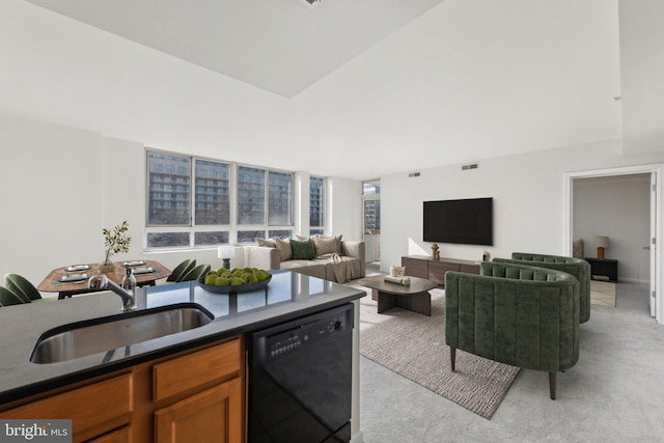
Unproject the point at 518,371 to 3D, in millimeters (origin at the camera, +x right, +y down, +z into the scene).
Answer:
(1561, 1261, 2287)

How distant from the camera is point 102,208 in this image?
3975 mm

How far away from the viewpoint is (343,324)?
1.36 metres

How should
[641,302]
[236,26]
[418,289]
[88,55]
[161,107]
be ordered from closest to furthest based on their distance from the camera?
[236,26] < [88,55] < [161,107] < [418,289] < [641,302]

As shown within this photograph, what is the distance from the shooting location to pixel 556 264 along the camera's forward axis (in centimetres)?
296

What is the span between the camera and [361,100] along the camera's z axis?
2.71 meters

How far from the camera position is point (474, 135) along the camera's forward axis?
3.78 metres

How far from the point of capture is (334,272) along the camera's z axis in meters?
5.23

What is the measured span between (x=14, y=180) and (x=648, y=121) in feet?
22.7

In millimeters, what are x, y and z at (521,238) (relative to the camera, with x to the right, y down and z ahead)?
(3312, 290, 4773)

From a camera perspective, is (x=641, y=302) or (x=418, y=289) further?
(x=641, y=302)

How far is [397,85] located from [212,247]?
4355 mm

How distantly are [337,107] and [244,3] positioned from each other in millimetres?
1787

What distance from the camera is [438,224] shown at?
5777mm

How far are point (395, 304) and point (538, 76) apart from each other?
300 centimetres

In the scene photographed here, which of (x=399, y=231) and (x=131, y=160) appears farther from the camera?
(x=399, y=231)

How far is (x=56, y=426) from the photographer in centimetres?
71

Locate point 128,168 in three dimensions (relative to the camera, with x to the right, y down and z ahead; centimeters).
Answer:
(-313, -81, 419)

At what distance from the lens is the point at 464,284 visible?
2176mm

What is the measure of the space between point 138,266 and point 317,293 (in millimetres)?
2766

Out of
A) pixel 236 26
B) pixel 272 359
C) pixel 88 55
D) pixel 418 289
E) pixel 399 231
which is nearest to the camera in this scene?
pixel 272 359

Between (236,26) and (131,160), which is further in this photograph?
(131,160)

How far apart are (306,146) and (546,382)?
3.95m
